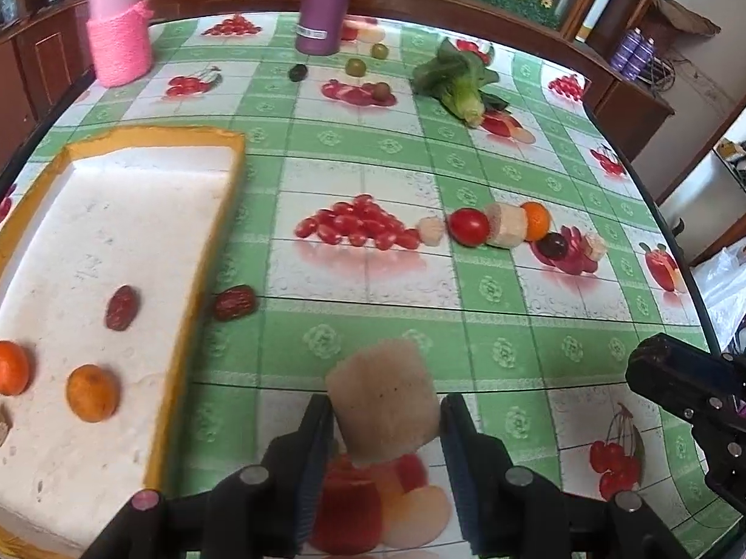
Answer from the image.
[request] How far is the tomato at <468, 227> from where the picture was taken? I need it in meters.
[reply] 0.272
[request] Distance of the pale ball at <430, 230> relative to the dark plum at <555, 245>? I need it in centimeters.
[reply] 11.8
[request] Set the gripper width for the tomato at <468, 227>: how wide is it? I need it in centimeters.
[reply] 3.2
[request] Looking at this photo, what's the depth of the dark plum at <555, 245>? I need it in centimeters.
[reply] 29.8
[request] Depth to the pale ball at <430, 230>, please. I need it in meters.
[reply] 0.273
